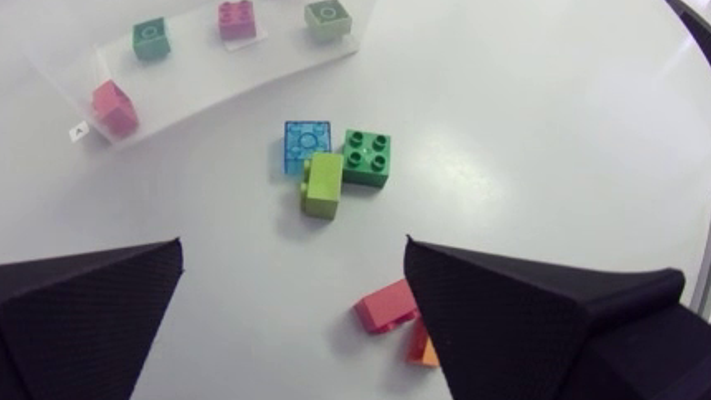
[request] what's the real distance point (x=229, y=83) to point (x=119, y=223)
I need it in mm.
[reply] 131
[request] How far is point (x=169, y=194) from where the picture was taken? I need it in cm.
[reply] 23.8
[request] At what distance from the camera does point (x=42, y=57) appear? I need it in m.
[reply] 0.132
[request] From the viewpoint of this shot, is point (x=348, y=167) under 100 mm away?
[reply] Nope.
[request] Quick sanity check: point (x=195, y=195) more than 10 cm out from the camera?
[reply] Yep.
